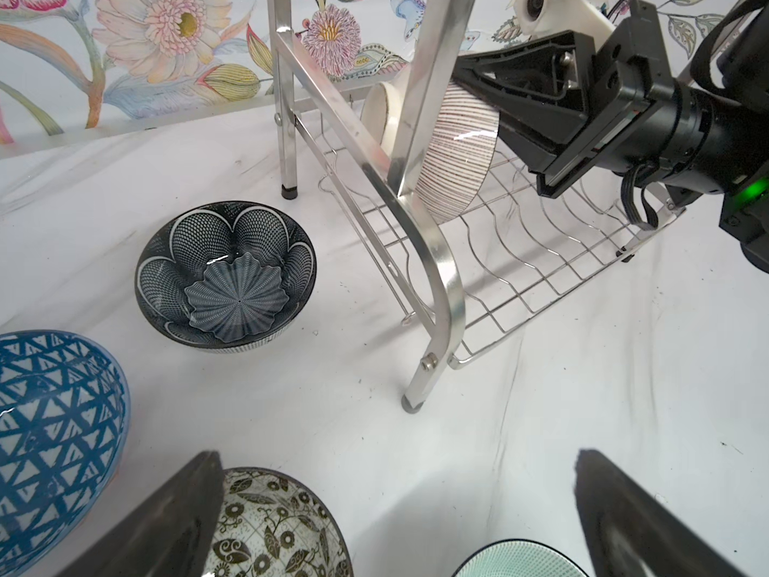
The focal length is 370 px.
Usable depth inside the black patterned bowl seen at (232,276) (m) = 0.04
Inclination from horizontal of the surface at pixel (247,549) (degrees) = 21
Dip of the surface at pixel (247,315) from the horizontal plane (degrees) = 10
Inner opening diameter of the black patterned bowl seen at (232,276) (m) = 0.10
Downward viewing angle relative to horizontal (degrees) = 57
